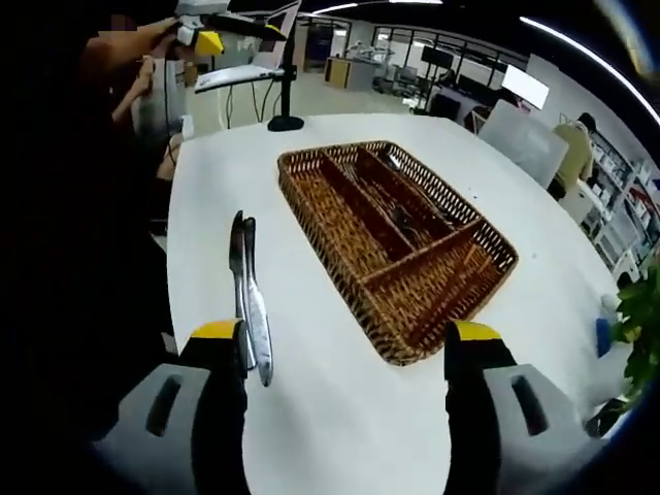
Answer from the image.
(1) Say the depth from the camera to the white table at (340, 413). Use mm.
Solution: Around 152 millimetres
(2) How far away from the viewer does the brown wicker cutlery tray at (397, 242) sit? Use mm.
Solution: Around 264 millimetres
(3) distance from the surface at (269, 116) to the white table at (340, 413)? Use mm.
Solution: Around 3232 millimetres
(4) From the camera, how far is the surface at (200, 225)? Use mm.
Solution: Around 281 millimetres
